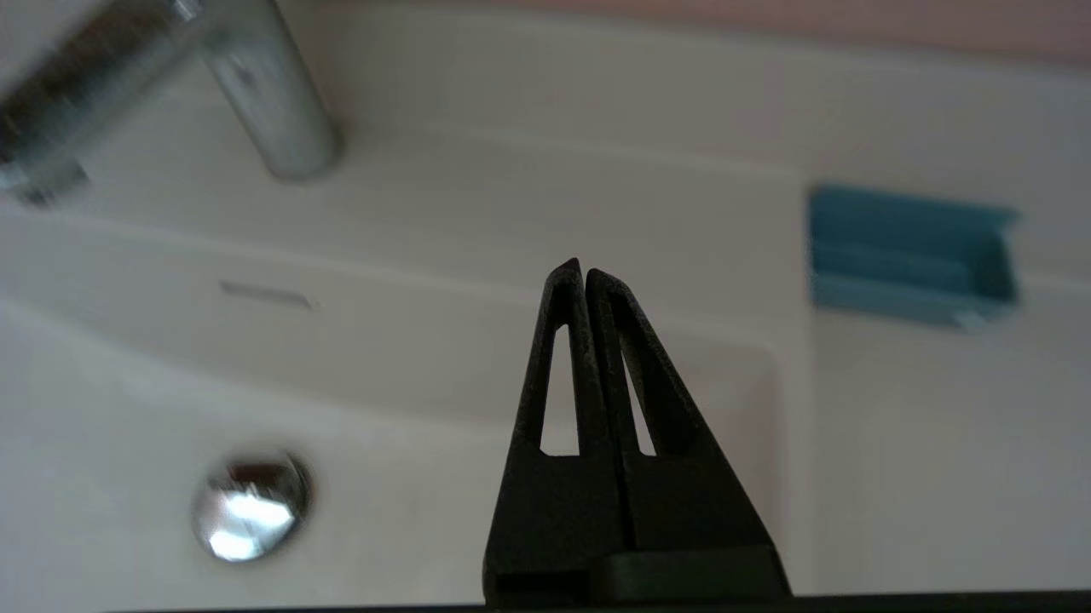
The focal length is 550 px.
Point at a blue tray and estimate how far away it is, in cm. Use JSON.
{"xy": [912, 256], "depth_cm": 32.3}
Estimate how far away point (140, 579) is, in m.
0.336
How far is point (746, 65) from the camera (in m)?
0.274
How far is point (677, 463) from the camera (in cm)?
7.9
